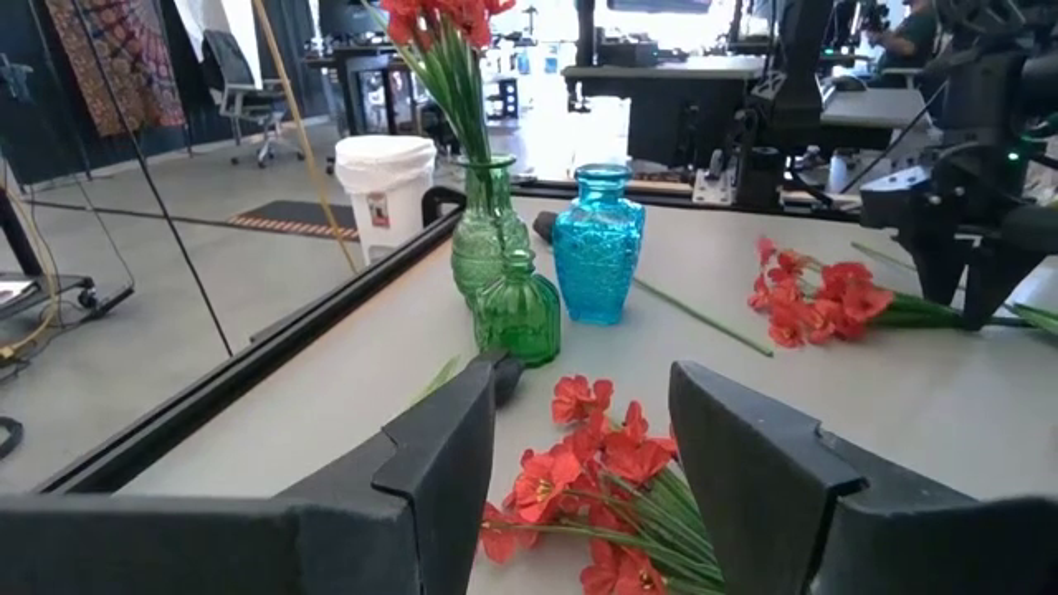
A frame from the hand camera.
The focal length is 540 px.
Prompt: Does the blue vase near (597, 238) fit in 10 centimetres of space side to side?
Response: yes

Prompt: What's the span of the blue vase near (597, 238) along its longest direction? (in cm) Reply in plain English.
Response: Maybe 13.3 centimetres.

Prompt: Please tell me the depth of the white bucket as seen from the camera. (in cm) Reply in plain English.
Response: I'd estimate 205.8 centimetres.

